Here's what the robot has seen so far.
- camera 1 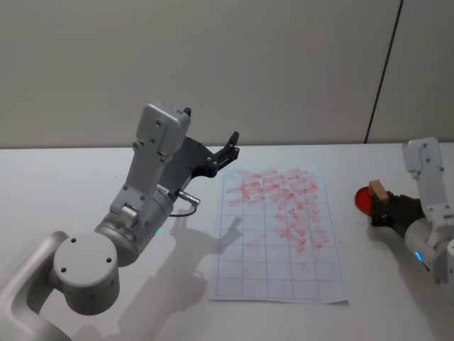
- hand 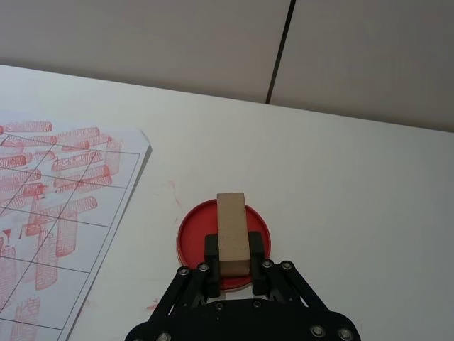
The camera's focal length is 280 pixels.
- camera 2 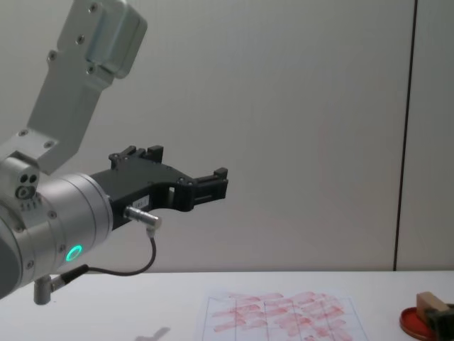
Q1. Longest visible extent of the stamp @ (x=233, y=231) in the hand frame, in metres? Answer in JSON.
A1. {"estimate_m": 0.051}

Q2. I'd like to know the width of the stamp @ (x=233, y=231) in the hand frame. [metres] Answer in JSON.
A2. {"estimate_m": 0.018}

